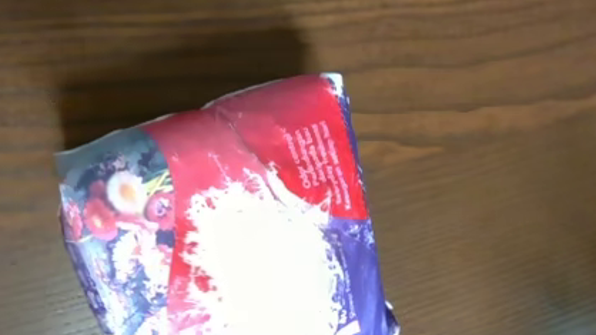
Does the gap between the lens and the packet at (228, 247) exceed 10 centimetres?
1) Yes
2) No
1
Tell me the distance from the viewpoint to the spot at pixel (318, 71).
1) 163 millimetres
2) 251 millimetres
2
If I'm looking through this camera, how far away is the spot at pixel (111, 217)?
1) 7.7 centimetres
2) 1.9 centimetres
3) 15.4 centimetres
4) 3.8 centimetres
3
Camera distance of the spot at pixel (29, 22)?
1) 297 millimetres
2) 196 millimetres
2
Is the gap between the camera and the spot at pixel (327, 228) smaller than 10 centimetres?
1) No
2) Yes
1
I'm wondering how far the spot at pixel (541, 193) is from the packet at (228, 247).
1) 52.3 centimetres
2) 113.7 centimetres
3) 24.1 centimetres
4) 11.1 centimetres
3
